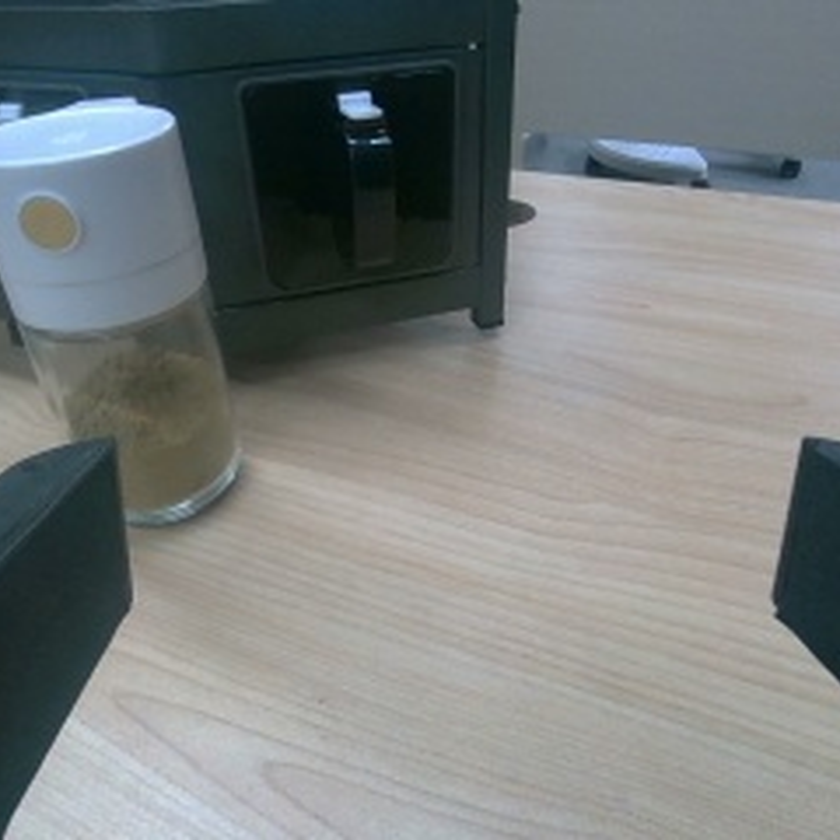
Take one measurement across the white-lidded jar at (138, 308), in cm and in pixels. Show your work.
Actual size ≈ 4.8 cm
Edge pixels: (24, 339), (203, 291)
Size in the image = √((203 - 24)² + (339 - 291)²) = 185 px
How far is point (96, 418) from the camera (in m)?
0.211
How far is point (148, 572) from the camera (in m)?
0.234
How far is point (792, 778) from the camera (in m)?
0.164
